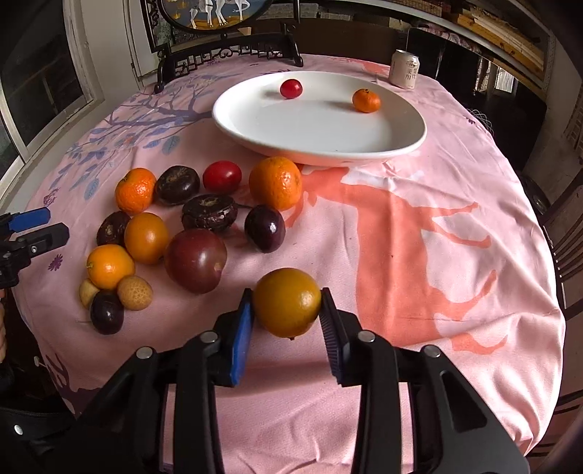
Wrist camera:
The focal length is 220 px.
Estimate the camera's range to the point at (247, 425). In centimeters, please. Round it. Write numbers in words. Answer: eight centimetres
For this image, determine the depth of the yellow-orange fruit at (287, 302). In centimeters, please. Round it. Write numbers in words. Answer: ten centimetres
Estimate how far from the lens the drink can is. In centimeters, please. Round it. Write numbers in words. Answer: thirty-three centimetres
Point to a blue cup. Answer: not in the image
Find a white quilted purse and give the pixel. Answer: no white quilted purse in this image
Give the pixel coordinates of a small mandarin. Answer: (366, 100)
